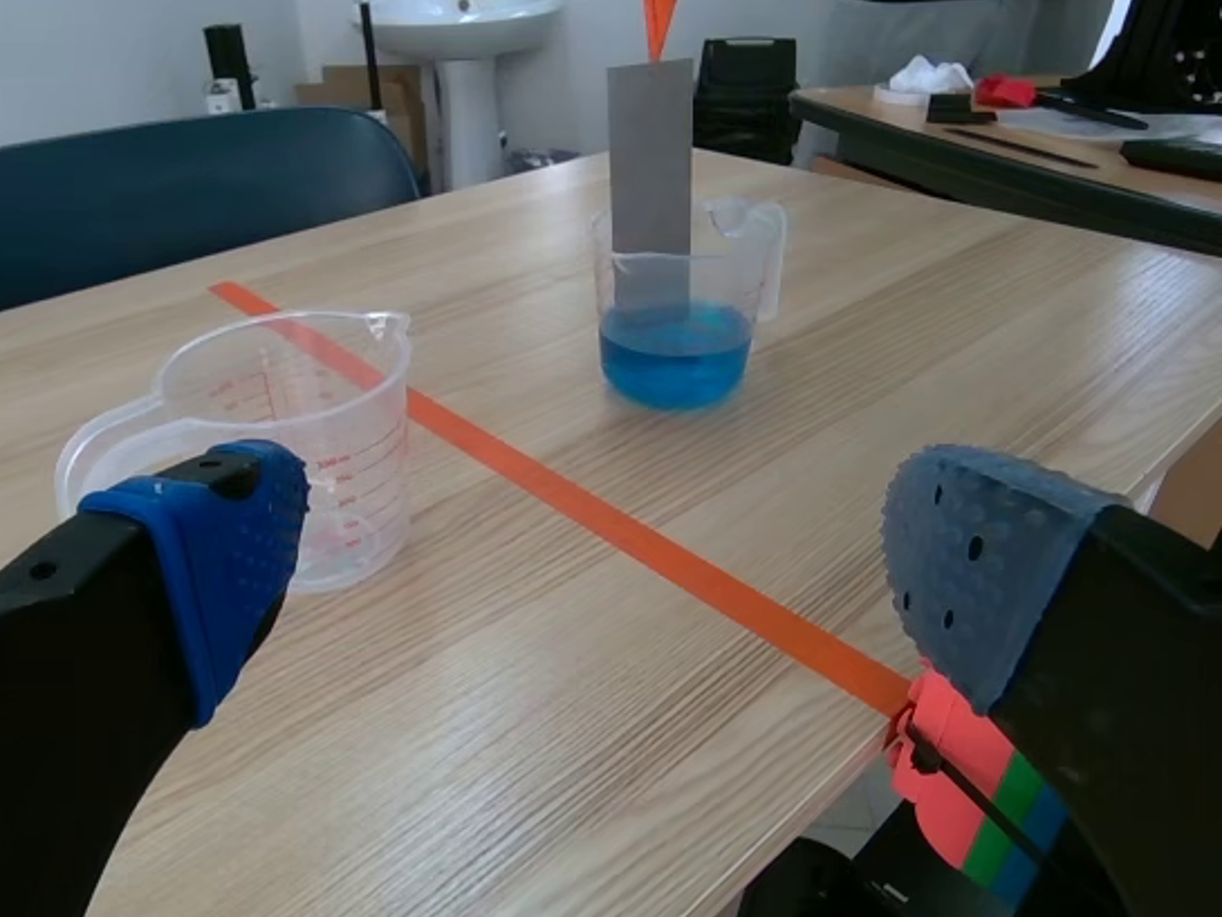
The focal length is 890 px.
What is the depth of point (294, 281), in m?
0.637
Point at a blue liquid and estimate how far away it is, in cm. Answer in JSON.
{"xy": [671, 357], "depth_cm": 43.8}
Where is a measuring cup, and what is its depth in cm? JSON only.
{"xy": [308, 380], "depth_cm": 35.8}
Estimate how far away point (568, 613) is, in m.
0.334
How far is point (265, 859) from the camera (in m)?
0.250
